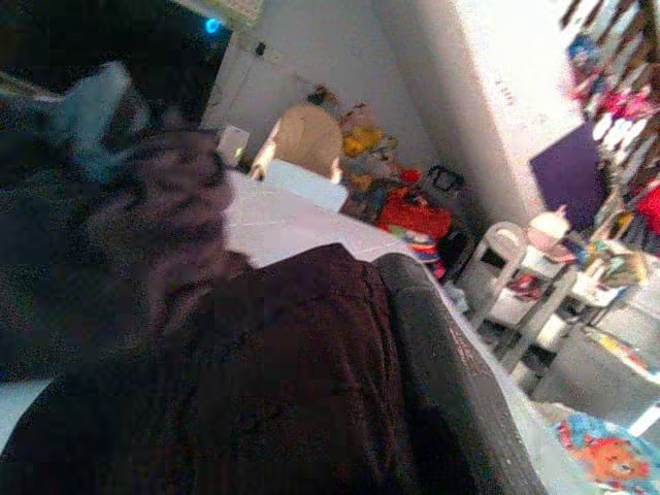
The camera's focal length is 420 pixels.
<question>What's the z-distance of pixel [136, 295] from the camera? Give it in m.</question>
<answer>0.258 m</answer>
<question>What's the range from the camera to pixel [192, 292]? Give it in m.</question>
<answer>0.301 m</answer>
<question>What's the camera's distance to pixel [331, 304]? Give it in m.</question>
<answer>0.066 m</answer>
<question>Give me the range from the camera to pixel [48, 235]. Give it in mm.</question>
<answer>245 mm</answer>
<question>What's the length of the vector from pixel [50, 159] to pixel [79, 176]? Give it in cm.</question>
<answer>4.4 cm</answer>
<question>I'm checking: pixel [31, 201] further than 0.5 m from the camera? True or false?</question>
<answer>False</answer>
